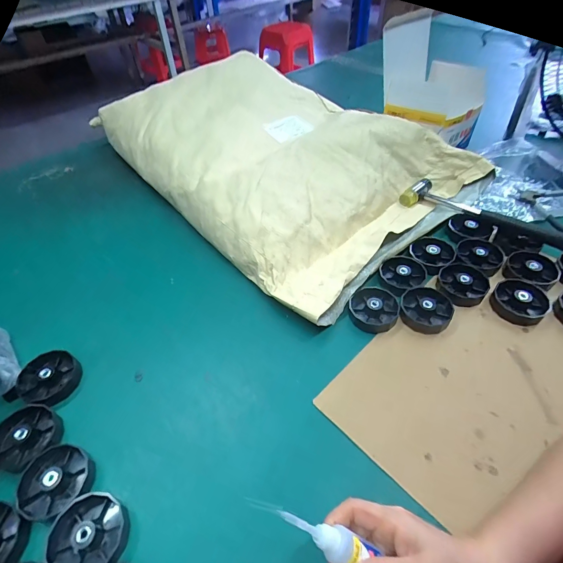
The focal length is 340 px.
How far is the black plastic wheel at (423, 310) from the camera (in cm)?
47.7
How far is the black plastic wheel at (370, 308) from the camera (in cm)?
48.2
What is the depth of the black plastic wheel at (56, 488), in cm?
35.5
